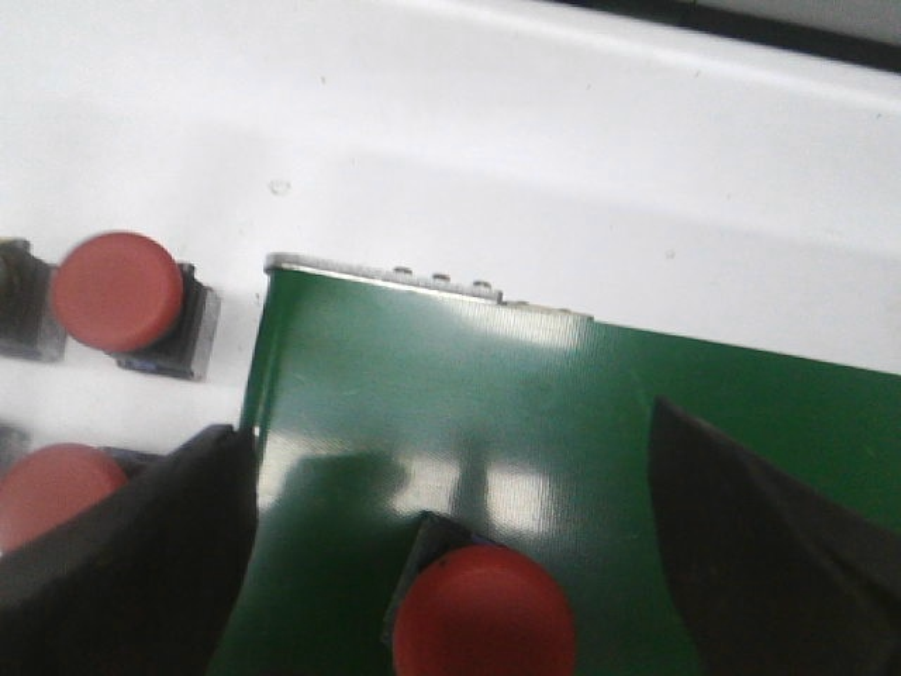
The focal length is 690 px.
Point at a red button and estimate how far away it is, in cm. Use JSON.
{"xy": [117, 285], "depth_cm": 22.0}
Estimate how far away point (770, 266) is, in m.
0.327
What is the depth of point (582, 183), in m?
0.326
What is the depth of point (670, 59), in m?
0.347
